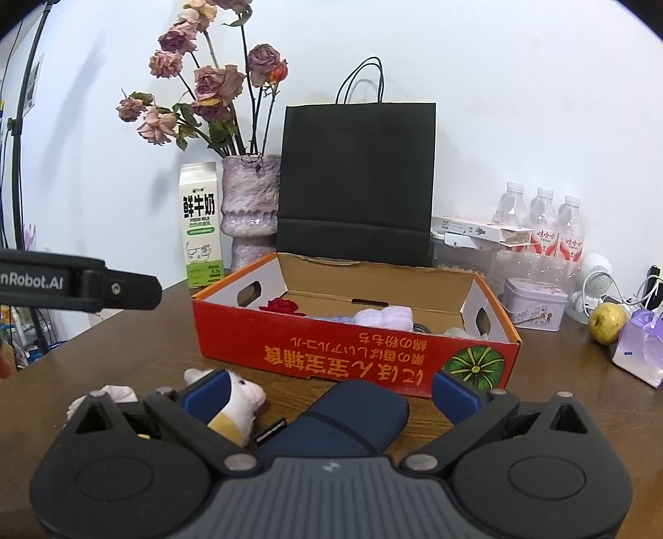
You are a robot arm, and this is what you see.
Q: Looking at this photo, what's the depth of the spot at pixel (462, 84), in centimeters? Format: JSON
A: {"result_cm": 43.1}
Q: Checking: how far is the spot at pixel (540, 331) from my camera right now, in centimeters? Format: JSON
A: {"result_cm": 40.7}
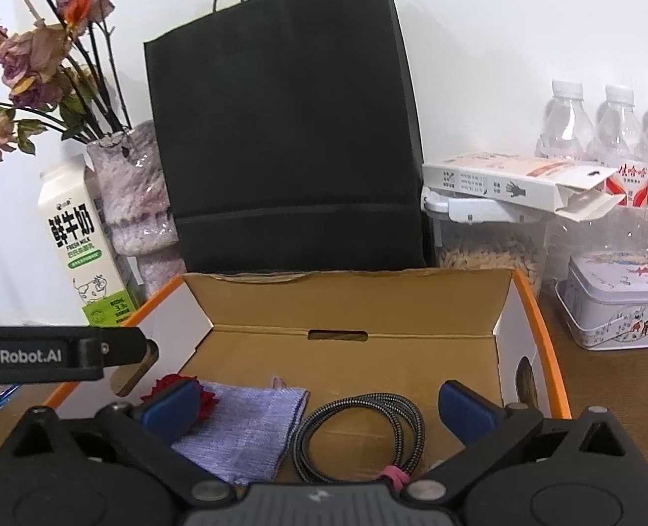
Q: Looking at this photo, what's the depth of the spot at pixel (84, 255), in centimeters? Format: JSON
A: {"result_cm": 39.0}
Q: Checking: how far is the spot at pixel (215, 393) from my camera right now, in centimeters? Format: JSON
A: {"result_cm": 28.6}
